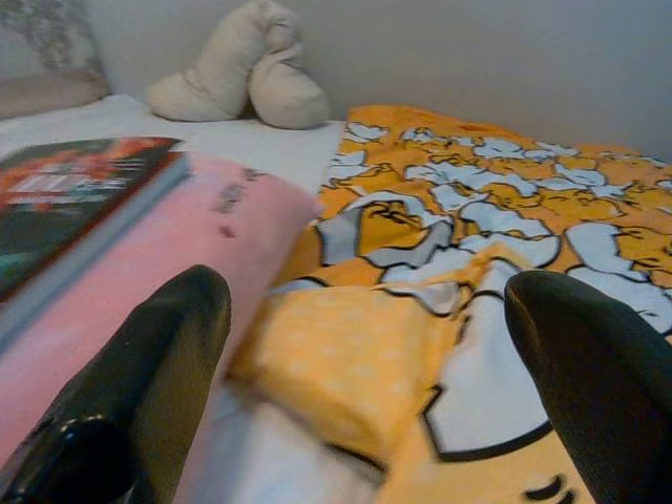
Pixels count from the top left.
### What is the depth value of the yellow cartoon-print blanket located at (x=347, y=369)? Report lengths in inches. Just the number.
11.1

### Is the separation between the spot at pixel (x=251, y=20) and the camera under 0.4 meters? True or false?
false

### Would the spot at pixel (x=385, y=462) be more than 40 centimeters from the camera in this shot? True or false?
false

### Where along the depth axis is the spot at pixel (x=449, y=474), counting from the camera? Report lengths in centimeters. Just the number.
21.4

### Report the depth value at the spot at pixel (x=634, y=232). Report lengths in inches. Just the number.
23.3

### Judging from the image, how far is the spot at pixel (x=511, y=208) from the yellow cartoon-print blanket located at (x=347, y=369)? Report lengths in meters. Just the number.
0.476

